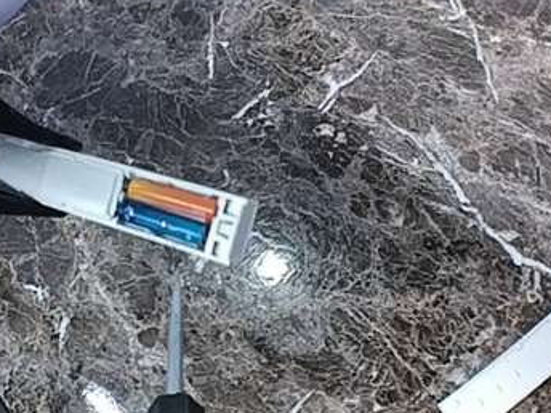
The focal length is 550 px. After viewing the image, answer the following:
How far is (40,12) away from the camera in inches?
24.64

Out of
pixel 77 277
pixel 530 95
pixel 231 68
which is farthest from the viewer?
pixel 231 68

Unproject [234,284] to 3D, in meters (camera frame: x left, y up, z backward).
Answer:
(0.028, -0.054, -0.377)

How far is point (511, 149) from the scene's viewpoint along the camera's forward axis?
0.36 m

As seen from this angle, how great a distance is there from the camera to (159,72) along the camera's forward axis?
499 millimetres

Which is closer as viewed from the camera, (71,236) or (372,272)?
(372,272)

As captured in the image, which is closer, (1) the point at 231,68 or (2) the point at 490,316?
(2) the point at 490,316

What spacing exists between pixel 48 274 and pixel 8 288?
4.5cm

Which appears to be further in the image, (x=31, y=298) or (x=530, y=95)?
(x=31, y=298)

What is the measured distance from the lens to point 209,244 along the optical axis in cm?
23.2

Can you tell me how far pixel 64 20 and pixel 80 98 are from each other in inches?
5.85

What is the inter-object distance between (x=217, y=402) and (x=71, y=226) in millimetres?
205

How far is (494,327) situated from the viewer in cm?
31.5

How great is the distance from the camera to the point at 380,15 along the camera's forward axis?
0.45 meters

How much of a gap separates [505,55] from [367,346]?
248mm

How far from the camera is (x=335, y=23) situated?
462 mm

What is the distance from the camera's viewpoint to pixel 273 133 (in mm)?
427

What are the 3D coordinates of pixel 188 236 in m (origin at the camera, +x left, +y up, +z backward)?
(0.038, -0.013, -0.234)

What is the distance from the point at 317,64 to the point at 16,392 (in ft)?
1.19

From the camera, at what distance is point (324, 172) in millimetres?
398

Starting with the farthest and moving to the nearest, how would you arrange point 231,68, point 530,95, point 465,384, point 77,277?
point 231,68
point 77,277
point 530,95
point 465,384

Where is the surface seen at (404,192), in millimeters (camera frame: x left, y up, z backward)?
(-89, 10, -373)
